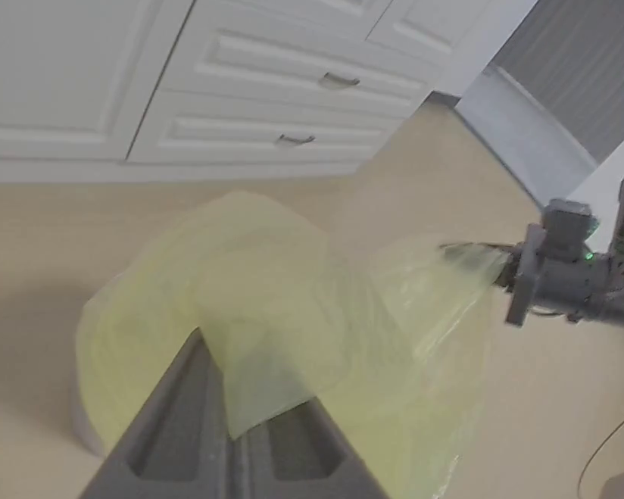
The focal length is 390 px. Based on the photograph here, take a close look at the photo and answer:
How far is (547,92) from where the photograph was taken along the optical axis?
5.62m

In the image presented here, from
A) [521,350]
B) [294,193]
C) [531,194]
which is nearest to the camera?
[294,193]

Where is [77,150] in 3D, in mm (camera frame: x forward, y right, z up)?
(592, -407, 156)

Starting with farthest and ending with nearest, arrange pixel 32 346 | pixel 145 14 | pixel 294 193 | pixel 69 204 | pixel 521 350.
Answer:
pixel 521 350 → pixel 294 193 → pixel 69 204 → pixel 32 346 → pixel 145 14

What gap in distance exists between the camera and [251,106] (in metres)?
0.72

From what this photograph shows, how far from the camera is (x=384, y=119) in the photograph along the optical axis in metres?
1.06

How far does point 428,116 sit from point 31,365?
2196 millimetres

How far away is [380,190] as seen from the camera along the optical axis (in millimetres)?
1343

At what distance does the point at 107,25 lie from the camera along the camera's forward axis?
41.5cm

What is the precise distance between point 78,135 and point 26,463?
50.7cm

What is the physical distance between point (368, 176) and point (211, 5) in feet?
3.11

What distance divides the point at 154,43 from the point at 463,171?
1750mm

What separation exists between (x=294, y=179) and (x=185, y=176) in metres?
0.36

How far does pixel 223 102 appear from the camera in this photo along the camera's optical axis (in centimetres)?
67.3

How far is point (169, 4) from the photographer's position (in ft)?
1.44

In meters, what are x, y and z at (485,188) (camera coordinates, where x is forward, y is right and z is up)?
(1.973, 0.894, 0.270)

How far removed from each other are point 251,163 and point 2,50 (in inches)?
24.36

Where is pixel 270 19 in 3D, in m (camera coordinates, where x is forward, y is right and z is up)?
(0.554, -0.057, 0.365)

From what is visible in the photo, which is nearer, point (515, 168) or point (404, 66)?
point (404, 66)

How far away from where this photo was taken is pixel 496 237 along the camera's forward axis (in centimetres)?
167.3

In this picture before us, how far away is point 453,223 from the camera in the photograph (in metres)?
1.51

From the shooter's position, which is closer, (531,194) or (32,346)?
(32,346)

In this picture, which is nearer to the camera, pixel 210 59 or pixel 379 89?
pixel 210 59
